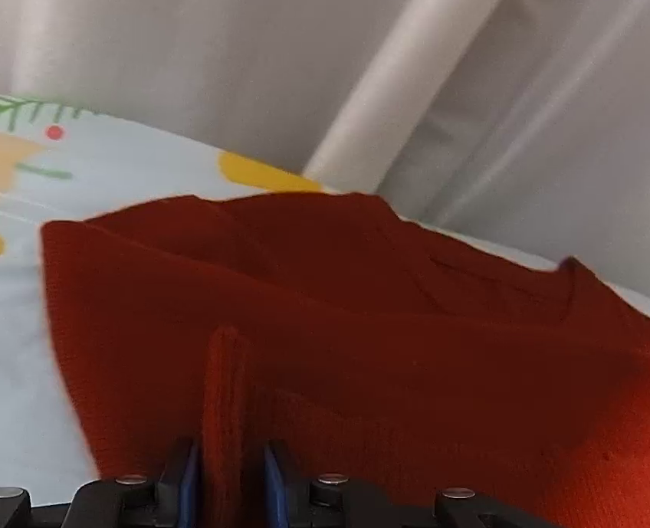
(1) the camera and point (x=68, y=250) less than 0.1 m apart? True or false?
Solution: false
(2) Depth to point (x=280, y=152), please.
Solution: 0.356 m
(3) Which is nearer in depth, point (x=20, y=129) or the red knitted sweater at (x=420, y=362)?
Solution: the red knitted sweater at (x=420, y=362)
(4) Camera-to-point (x=20, y=145) range?
Solution: 0.249 m
